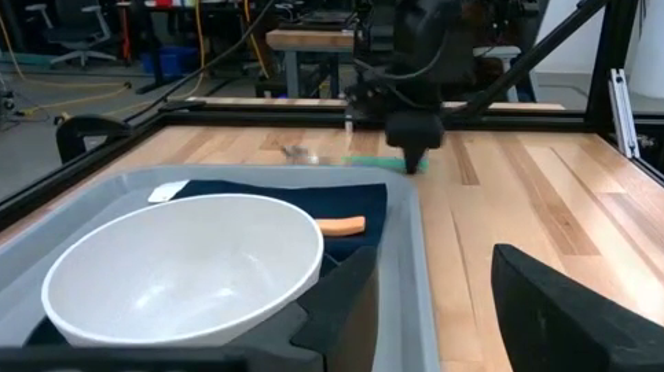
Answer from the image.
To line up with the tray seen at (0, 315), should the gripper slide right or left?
Left.

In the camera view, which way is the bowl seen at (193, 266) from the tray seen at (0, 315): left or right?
Right.

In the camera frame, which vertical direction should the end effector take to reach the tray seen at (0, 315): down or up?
Down.

